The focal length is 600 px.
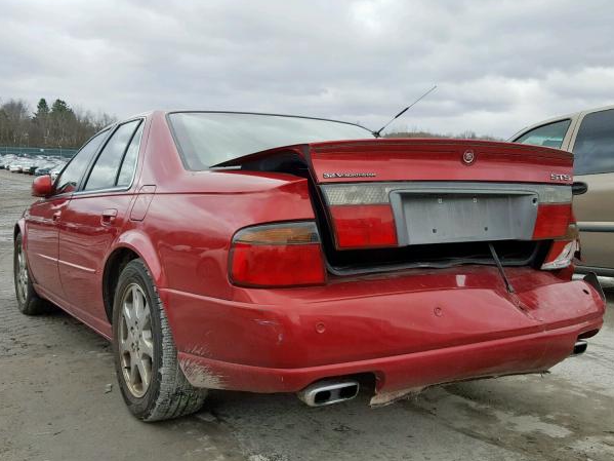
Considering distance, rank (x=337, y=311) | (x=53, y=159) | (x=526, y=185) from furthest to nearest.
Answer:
(x=53, y=159) > (x=526, y=185) > (x=337, y=311)

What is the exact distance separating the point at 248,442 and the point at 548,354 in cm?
130

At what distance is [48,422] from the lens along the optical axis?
9.11ft

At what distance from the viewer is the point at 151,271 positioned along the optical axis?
255 cm

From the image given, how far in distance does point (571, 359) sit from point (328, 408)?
5.70 feet

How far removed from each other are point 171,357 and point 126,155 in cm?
130

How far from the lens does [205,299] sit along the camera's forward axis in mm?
2205

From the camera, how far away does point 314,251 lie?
2.10m

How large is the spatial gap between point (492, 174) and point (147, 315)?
1631mm

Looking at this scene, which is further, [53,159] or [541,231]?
[53,159]

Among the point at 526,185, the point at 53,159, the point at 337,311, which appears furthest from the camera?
the point at 53,159

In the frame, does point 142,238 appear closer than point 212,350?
No

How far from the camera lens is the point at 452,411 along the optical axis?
2.88 meters

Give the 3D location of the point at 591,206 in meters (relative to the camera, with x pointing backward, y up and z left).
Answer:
(-5.05, 0.20, -2.41)

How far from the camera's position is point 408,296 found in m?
2.14

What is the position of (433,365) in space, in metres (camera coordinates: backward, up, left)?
(-2.13, -0.48, -0.45)

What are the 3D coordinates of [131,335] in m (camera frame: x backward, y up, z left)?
(-2.84, -0.50, 0.84)

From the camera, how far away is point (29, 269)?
467 centimetres

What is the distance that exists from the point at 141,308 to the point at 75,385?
0.87m

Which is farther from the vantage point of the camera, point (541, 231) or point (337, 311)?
point (541, 231)

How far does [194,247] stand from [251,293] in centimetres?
36

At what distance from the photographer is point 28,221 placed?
4706mm

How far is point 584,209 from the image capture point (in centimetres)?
510
